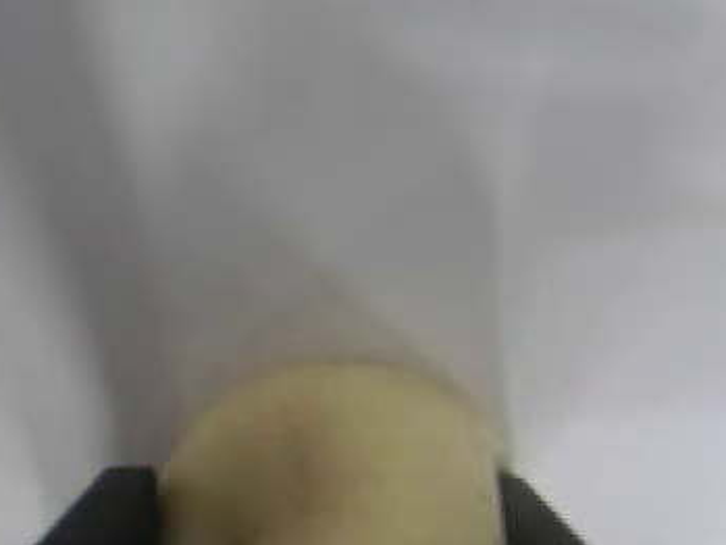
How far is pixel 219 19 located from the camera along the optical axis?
11.4cm

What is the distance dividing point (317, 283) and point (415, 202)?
0.015m

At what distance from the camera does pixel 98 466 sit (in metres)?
0.140

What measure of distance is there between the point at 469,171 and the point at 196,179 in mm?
31

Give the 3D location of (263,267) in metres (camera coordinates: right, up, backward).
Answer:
(-0.012, 0.000, -0.126)

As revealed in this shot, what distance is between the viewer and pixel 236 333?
13.0 centimetres

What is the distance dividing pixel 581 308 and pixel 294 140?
0.039 metres

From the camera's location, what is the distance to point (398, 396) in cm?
12.1

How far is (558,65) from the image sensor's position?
0.114m

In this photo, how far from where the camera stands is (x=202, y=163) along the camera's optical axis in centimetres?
12.1

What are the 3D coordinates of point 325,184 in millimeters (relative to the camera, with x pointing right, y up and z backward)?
(-4, 10, -121)

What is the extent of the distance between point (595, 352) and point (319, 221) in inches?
1.45

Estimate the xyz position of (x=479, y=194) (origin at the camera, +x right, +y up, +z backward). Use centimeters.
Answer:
(1.3, 0.9, -12.1)

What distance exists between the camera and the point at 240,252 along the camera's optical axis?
0.126 metres

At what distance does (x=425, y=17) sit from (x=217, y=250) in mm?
37

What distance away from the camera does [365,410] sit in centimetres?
11.7

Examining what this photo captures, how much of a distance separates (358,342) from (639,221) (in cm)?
3.5

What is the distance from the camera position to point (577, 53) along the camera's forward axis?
0.370 ft
